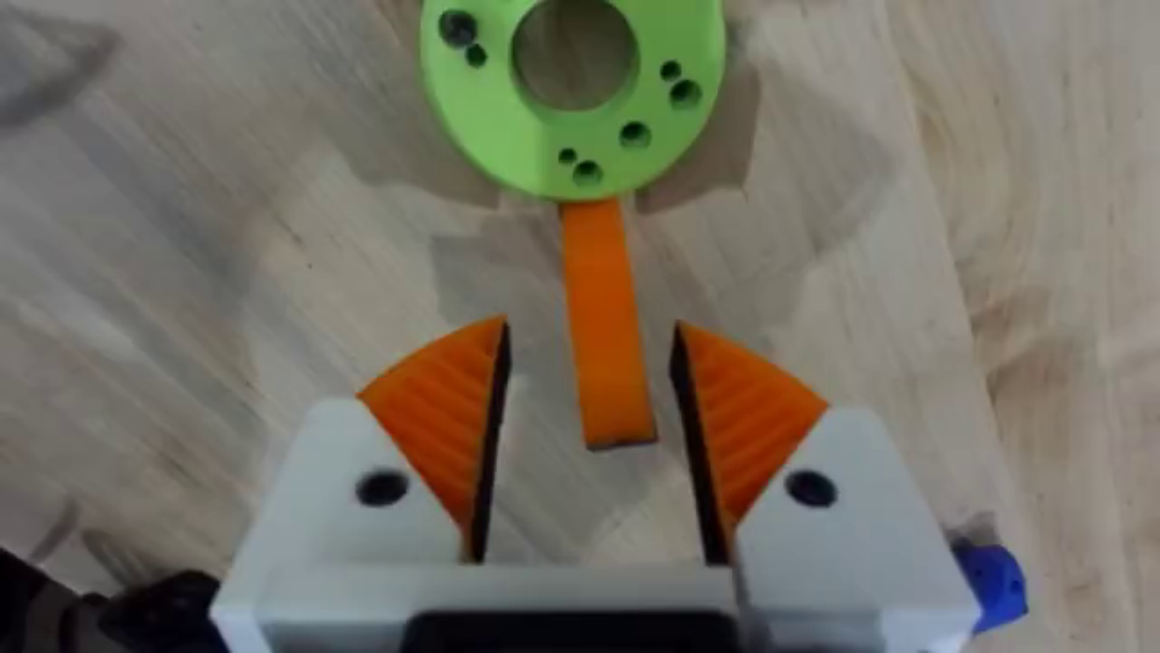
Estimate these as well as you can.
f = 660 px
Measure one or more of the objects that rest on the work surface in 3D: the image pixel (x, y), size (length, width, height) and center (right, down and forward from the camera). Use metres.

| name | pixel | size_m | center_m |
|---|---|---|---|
| orange rectangular block | [608, 358] | [0.039, 0.019, 0.091] | [0.007, -0.011, 0.204] |

